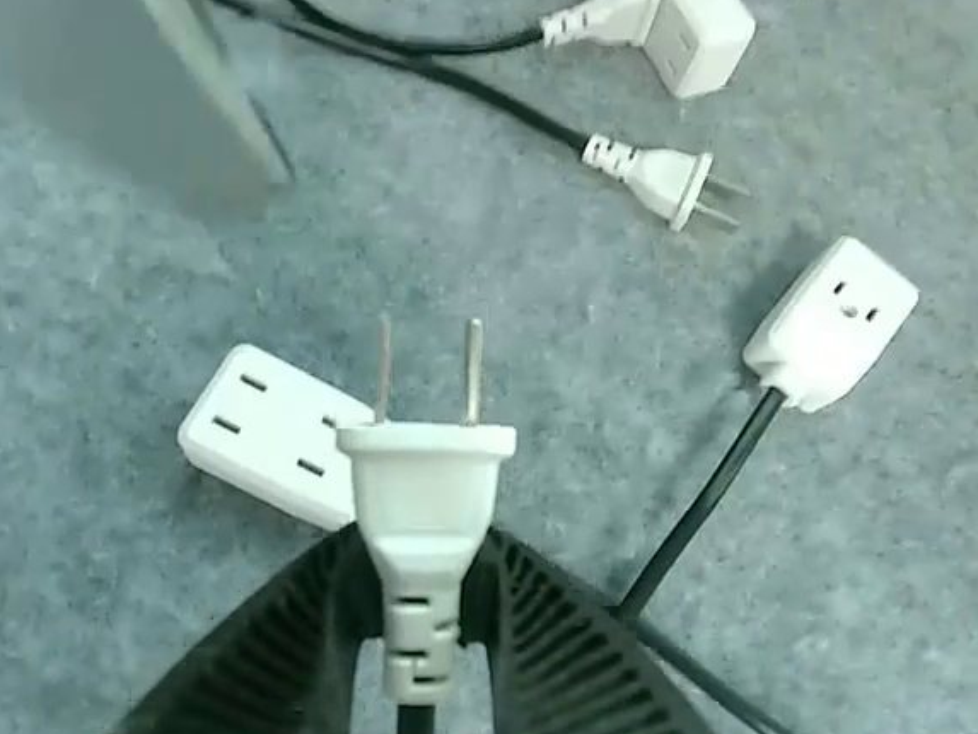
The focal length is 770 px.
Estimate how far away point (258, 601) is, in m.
0.101
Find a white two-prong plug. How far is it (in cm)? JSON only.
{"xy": [669, 180], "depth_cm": 23.5}
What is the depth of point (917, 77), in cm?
28.5
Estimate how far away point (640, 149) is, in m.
0.250
